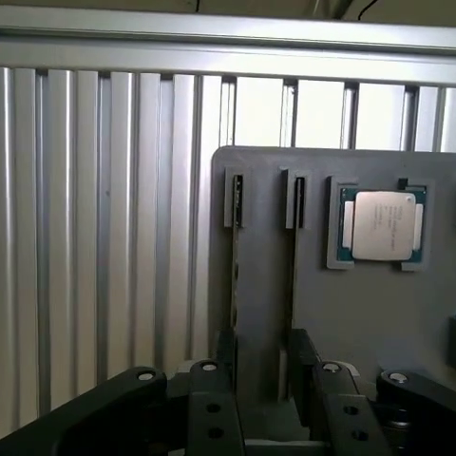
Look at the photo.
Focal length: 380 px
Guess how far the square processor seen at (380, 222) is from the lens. It's about 0.227 m away.
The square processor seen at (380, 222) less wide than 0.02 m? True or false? false
